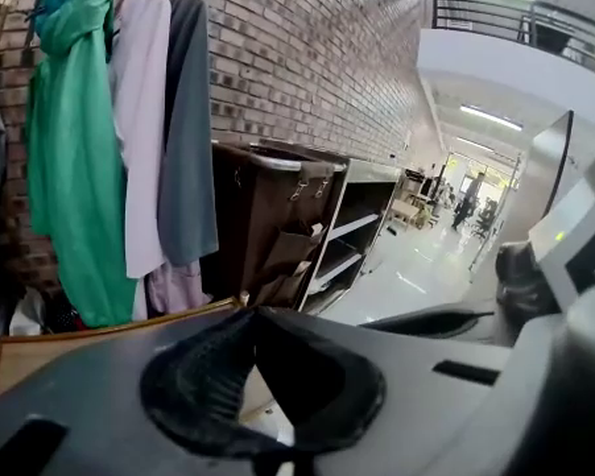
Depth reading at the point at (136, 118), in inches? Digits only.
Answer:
8.1
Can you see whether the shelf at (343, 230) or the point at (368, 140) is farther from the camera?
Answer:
point at (368, 140)
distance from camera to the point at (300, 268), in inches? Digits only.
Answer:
28.7
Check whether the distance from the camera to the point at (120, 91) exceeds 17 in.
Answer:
No.
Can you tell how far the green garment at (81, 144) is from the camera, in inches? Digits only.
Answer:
6.5
